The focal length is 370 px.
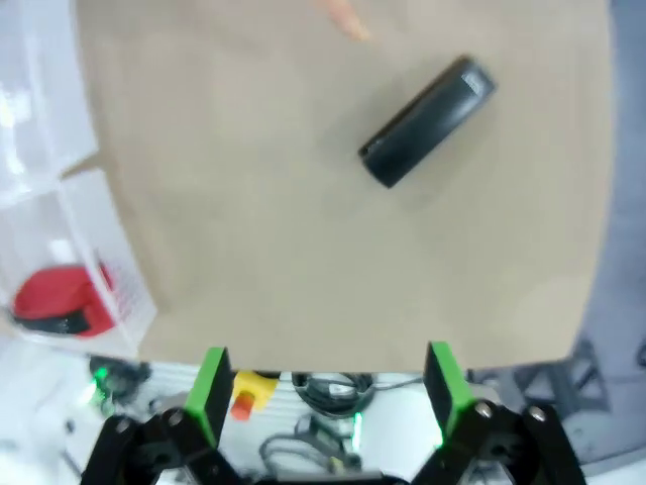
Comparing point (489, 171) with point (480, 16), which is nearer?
point (480, 16)

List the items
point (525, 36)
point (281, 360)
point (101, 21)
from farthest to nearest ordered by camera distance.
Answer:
point (281, 360), point (101, 21), point (525, 36)

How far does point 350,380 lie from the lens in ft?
1.931

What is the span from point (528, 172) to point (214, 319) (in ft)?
1.211

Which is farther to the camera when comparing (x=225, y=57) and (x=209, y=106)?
(x=209, y=106)

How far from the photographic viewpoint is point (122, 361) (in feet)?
2.452

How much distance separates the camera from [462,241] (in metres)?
0.315

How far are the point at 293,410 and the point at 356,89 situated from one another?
643 mm

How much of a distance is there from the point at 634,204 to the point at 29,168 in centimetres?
168.9

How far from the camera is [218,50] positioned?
27.0 centimetres

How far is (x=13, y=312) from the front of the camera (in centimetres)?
36.7

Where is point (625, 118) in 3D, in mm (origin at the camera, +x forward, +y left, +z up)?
(892, -1034, 445)

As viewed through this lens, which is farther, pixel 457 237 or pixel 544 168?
pixel 457 237

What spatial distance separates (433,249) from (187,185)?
9.51 inches

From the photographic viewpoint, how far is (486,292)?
0.337m

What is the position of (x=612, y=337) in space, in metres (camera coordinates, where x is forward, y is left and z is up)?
(1.301, -1.347, -0.418)

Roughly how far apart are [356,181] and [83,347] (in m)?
0.397

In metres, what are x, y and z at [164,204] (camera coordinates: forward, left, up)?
(0.353, 0.165, 0.045)

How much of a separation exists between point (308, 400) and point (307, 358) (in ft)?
0.818

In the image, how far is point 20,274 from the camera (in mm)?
443

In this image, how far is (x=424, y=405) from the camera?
57.6 centimetres

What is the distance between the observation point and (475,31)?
0.228 metres

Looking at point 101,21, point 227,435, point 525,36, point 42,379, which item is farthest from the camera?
point 42,379
